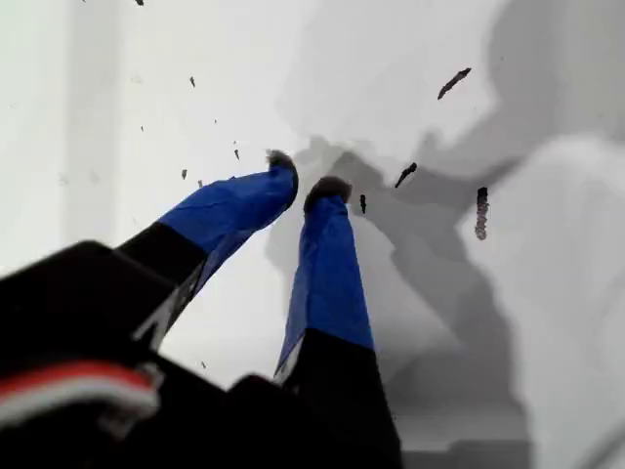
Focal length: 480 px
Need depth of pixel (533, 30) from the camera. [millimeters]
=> Roughly 129 millimeters
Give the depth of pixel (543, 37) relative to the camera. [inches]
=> Roughly 5.1 inches
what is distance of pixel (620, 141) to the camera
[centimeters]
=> Roughly 12.7 centimeters
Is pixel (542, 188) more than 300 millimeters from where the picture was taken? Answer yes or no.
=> No
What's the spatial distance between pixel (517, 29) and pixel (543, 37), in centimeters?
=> Roughly 0.7 centimeters
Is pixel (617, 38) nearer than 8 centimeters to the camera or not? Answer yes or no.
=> No
